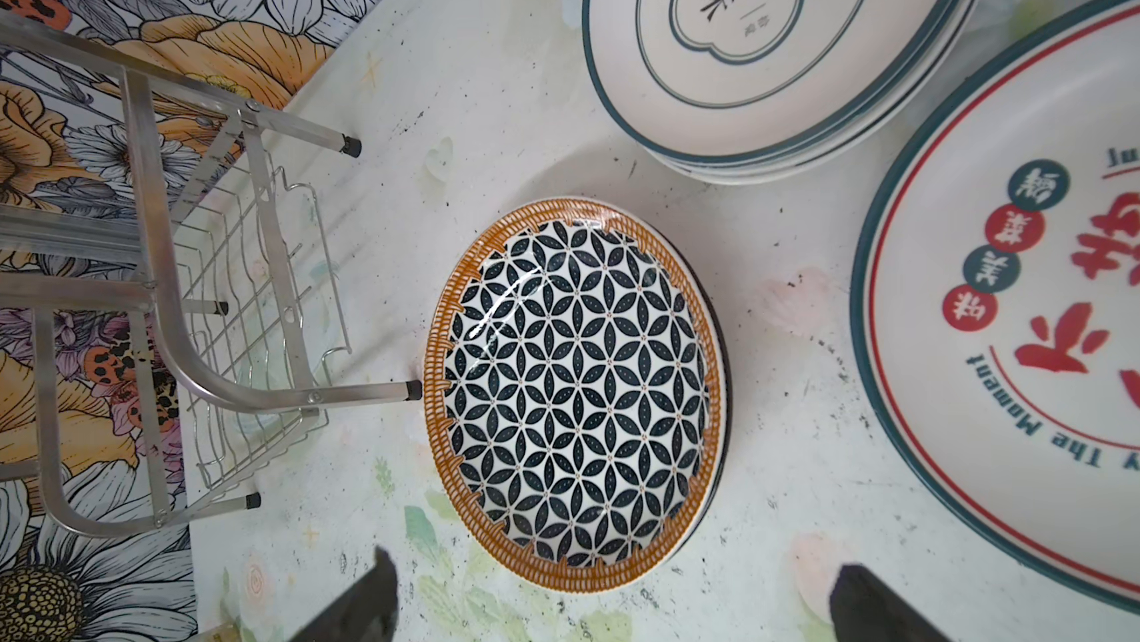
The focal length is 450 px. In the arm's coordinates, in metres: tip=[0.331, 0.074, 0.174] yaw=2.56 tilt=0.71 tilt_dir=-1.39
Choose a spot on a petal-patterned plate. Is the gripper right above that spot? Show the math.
Petal-patterned plate: pixel (577, 388)
Going straight down, the gripper lands at: (773, 443)
Gap right in the image: about -0.114 m
Gap up in the image: about 0.024 m
Image right, in the arm's axes = (cos(yaw), sin(yaw)) = (cos(2.56), sin(2.56)) = (-0.836, 0.549)
Image up, in the arm's axes = (-sin(yaw), cos(yaw)) = (-0.549, -0.836)
Move = gap right * image right + gap up * image up = -0.114 * (-0.836, 0.549) + 0.024 * (-0.549, -0.836) = (0.082, -0.083) m
Target = tip + move = (0.331, 0.074) + (0.082, -0.083) = (0.413, -0.009) m
Length of the move = sqrt(0.082^2 + (-0.083)^2) = 0.117 m
Lined up (within 0.02 m)? 0.117 >= 0.02, so no
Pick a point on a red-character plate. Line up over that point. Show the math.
Red-character plate: pixel (1061, 293)
Going straight down, the gripper lands at: (773, 443)
Gap right in the image: about 0.111 m
Gap up in the image: about 0.066 m
Image right, in the arm's axes = (cos(yaw), sin(yaw)) = (cos(2.56), sin(2.56)) = (-0.836, 0.549)
Image up, in the arm's axes = (-sin(yaw), cos(yaw)) = (-0.549, -0.836)
Move = gap right * image right + gap up * image up = 0.111 * (-0.836, 0.549) + 0.066 * (-0.549, -0.836) = (-0.129, 0.006) m
Target = tip + move = (0.331, 0.074) + (-0.129, 0.006) = (0.202, 0.080) m
Length of the move = sqrt((-0.129)^2 + 0.006^2) = 0.129 m
Already lined up (within 0.02 m)? 0.129 >= 0.02, so no
